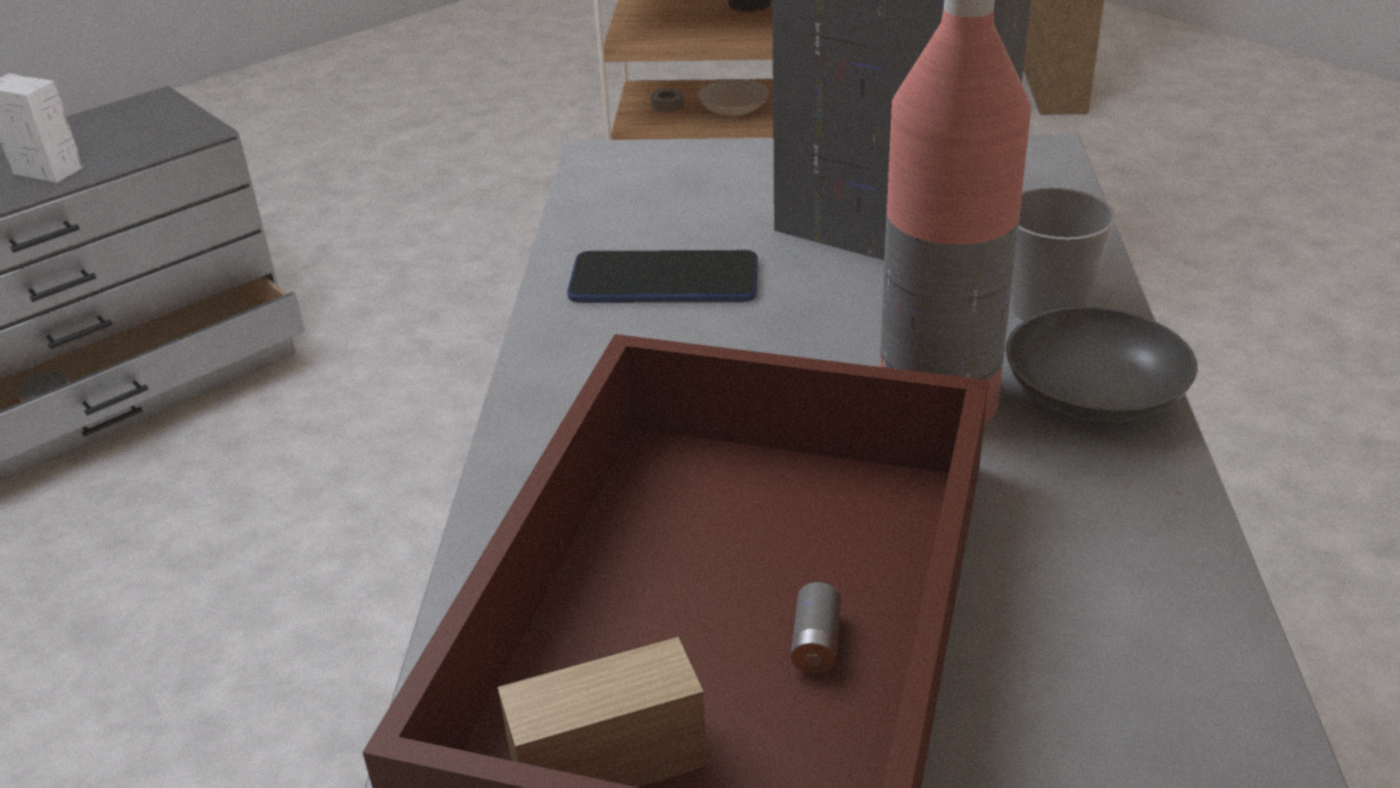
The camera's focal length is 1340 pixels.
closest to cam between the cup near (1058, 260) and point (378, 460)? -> the cup near (1058, 260)
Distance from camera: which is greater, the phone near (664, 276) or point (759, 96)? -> point (759, 96)
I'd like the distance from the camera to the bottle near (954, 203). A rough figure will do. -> ~85 cm
